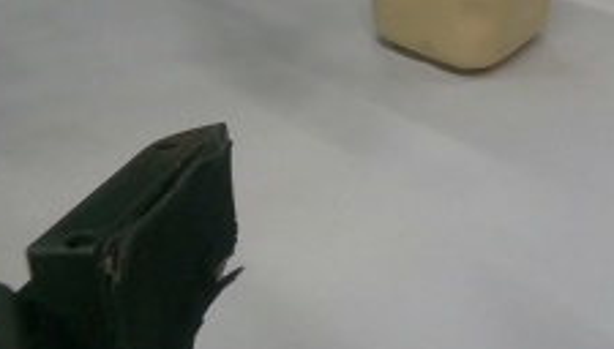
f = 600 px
Question: How far from the camera would you say the table at (459,279) is?
Answer: Approximately 20.3 cm.

Question: Find the distance between point (498,9) and the camera.
Answer: It's roughly 27.6 cm from the lens.

Question: If I'm looking through this camera, how far away is point (566,132)?
Answer: 25.8 cm, roughly.

Question: Where along the depth axis is point (189,200), counting from the camera?
Answer: 8.6 cm.

Question: How far does point (337,189) lie from the point of view of this shot?
Answer: I'd estimate 24.5 cm.

Question: Can you tell how far point (268,64) is from the camera?
Answer: I'd estimate 32.8 cm.

Question: Find the depth of point (612,140).
Answer: About 25.0 cm.

Question: how about point (301,110), is it farther than 50 cm from the camera
Reply YES or NO.
Answer: NO

